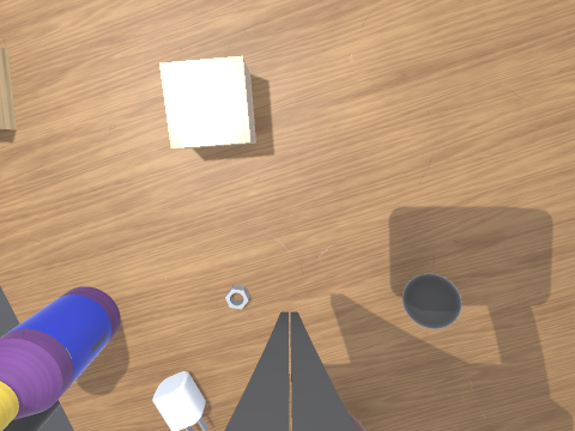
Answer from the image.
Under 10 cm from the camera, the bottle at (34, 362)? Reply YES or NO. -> NO
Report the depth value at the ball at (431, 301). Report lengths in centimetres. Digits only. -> 23.2
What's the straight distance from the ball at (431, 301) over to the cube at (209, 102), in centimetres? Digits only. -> 19.5
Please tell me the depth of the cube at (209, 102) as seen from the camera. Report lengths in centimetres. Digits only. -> 19.1
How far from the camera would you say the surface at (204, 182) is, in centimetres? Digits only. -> 24.8
